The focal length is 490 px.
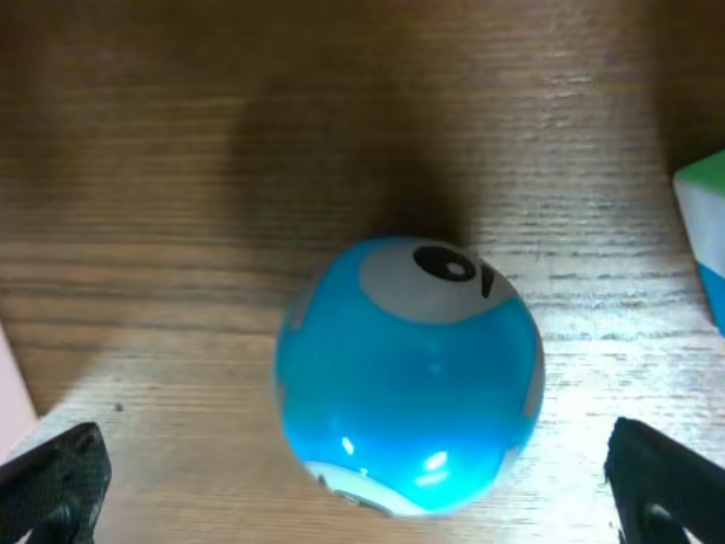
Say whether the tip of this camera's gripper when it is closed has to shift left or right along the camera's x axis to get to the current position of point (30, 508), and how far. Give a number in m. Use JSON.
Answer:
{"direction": "left", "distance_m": 0.049}

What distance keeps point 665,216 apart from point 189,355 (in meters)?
0.140

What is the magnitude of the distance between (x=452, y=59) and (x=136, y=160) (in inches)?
3.38

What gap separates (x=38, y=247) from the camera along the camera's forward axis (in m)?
0.142

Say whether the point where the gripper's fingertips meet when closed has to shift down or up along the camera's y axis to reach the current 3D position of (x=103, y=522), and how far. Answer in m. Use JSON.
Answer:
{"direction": "down", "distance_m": 0.062}

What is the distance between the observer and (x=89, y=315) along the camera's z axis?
149 mm

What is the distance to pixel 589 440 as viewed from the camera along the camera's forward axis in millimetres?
156

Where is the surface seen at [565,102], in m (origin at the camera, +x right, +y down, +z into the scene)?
(0.049, -0.041, 0.119)

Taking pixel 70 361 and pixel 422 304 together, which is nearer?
pixel 422 304

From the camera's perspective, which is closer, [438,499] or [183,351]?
[438,499]

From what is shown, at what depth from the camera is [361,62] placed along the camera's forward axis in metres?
0.117

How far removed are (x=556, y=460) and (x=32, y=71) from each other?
189 mm

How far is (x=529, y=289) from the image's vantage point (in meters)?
0.137

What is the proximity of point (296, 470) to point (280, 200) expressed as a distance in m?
0.095

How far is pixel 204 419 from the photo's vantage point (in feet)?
0.532

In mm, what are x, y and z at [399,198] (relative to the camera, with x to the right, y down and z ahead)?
(10, -19, 129)

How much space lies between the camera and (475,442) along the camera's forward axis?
0.089m

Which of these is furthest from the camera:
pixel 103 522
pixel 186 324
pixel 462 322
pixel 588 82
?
pixel 103 522

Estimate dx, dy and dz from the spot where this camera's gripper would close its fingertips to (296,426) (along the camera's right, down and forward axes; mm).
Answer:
(-9, -4, 2)

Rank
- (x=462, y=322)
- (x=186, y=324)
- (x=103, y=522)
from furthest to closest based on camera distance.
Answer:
(x=103, y=522)
(x=186, y=324)
(x=462, y=322)

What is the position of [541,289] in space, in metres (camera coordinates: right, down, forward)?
(0.049, 0.005, 0.137)

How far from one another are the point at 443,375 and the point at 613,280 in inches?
2.88

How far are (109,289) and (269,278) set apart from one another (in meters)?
0.050

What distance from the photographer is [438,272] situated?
9.7cm

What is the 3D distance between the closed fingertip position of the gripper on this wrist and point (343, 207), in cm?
6.3

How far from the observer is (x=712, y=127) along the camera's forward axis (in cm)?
11.8

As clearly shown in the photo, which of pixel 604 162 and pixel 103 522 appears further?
pixel 103 522
